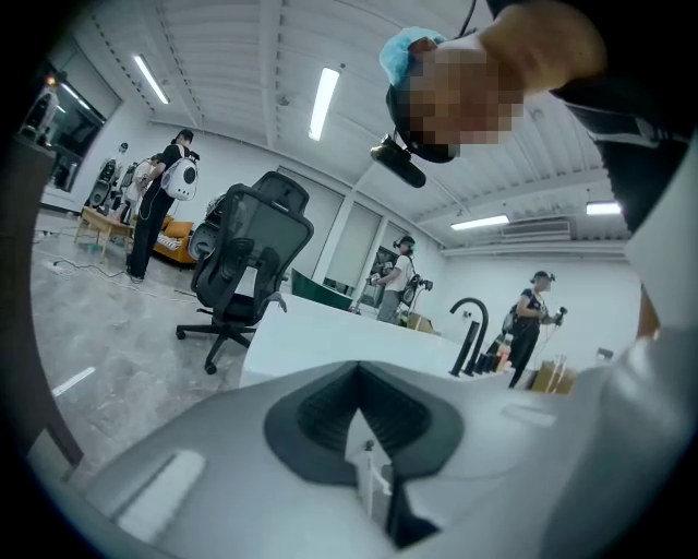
1m — is the black tap at pixel [470, 329] closer than that to the camera?
Answer: yes
Compute the norm of the vector from the black tap at pixel [470, 329] to the office chair at pixel [247, 269]. (in metres)
Answer: around 1.01m
What is the direct line distance between the spot at pixel [227, 170] and the spot at pixel [309, 183]? (in metres)
Answer: around 1.70m
distance from camera to the spot at pixel [450, 266]? (in metres)
Answer: around 4.15m
Determine whether the spot at pixel [456, 278] is positioned farther from the camera than the office chair at pixel [247, 269].
Answer: yes
The spot at pixel [309, 183]: how much farther than the spot at pixel [281, 137]? (in metres)
Answer: around 0.77m
How far off is the spot at pixel [273, 145] from whoever took this picture? (in metres)
Answer: around 2.46m
